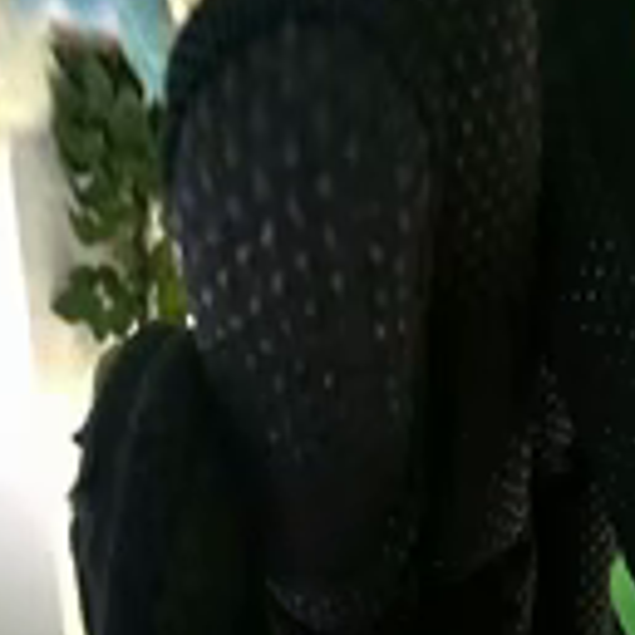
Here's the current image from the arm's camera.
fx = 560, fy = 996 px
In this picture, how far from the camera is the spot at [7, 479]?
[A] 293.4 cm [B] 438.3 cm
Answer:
A
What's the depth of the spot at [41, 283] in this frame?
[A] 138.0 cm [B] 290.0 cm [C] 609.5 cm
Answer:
B
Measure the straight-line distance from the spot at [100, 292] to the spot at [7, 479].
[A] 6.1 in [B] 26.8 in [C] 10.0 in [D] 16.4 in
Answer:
B
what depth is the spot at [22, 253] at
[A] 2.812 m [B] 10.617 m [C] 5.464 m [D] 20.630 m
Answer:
A
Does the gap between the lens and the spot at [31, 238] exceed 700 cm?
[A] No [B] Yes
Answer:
A
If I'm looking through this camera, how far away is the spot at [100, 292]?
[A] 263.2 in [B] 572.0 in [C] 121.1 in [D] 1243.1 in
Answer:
C
